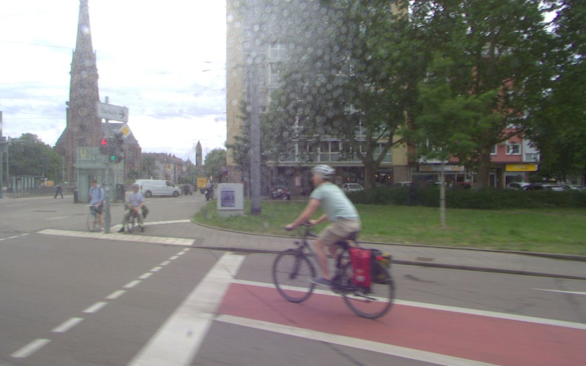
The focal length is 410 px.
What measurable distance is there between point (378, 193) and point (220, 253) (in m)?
22.0

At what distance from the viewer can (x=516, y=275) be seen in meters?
8.06

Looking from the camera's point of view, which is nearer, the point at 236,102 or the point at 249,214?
the point at 249,214

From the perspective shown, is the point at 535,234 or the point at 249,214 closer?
the point at 535,234

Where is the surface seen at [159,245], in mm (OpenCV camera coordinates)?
(-3833, 1724, 11450)

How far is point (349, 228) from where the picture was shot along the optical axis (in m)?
4.96

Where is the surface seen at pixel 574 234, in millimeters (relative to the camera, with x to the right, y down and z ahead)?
(9361, 1659, 14846)

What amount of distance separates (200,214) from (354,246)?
14.2m

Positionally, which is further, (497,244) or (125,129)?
(125,129)

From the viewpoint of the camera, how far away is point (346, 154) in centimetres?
3884

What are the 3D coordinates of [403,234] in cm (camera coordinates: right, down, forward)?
(325, 147, 1267)

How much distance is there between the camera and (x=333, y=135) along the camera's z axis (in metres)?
39.6

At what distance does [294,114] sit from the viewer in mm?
37548

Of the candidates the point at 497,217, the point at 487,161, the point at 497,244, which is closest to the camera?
the point at 497,244

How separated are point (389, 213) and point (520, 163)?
108 feet

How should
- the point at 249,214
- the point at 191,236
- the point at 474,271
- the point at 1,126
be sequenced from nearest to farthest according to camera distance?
the point at 474,271
the point at 191,236
the point at 249,214
the point at 1,126

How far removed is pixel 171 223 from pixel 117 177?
1940 centimetres

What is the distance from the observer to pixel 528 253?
9.74 meters

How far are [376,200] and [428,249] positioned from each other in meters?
20.2

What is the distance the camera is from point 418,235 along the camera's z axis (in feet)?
41.6

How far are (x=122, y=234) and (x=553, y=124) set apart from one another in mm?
29374

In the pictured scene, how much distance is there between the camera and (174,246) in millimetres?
11367

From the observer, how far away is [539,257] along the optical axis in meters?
9.50
